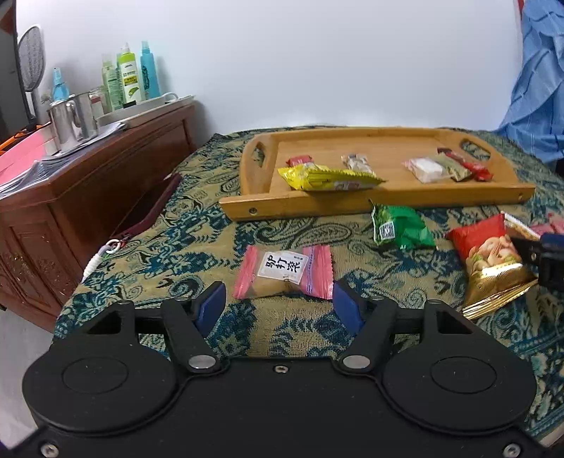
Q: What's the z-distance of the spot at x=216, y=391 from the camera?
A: 2.0 in.
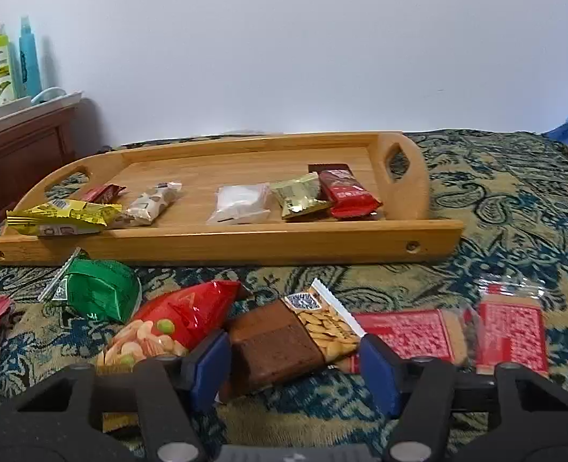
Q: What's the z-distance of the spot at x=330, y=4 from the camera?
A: 23.6 in.
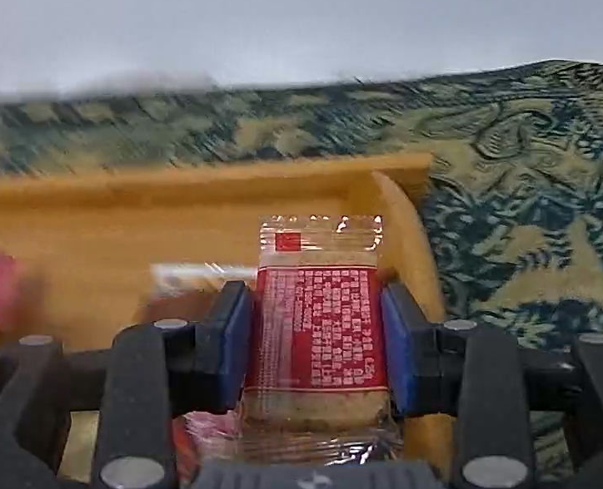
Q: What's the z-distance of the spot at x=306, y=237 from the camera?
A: 6.7 in.
